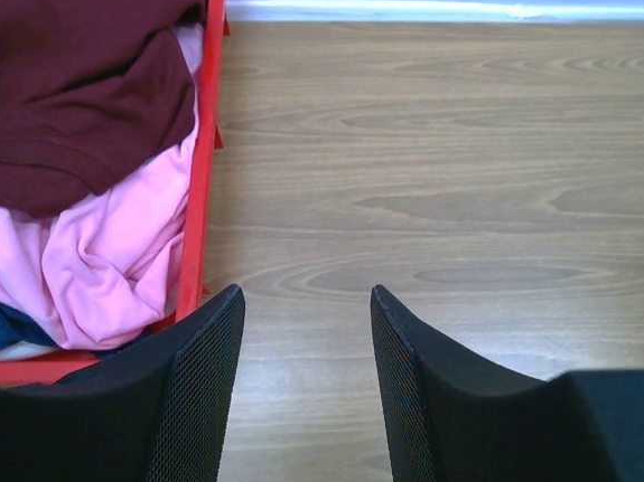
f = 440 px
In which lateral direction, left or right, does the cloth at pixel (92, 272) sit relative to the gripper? left
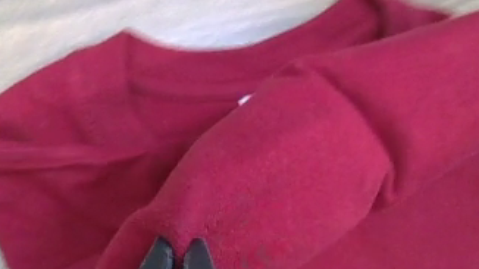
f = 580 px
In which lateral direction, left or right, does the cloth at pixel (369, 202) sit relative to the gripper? right
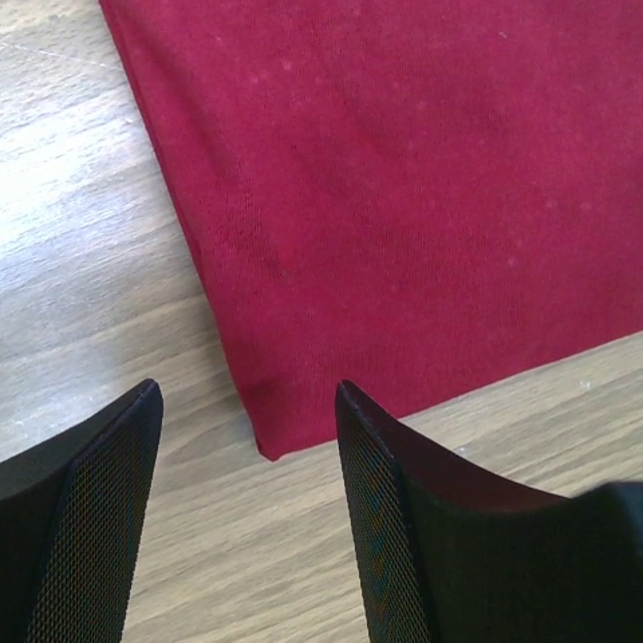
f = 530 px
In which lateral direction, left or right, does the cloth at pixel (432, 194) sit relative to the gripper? right
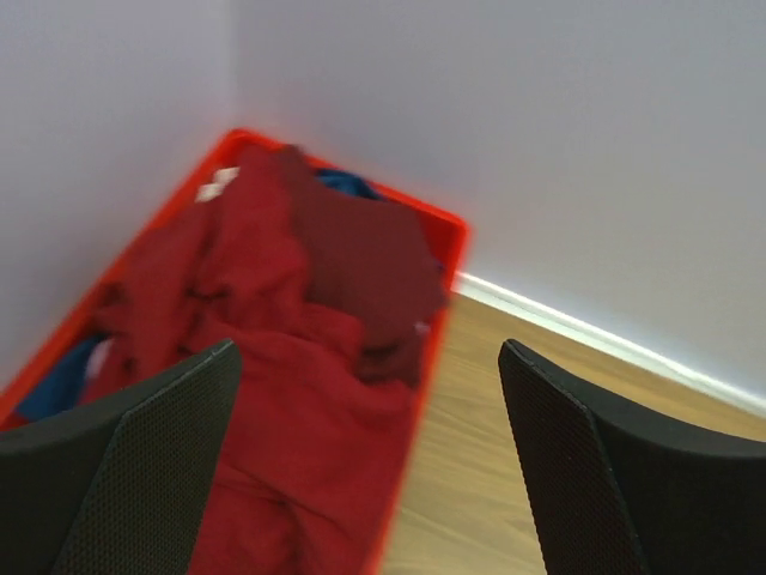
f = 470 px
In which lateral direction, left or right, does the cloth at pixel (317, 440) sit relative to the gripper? left
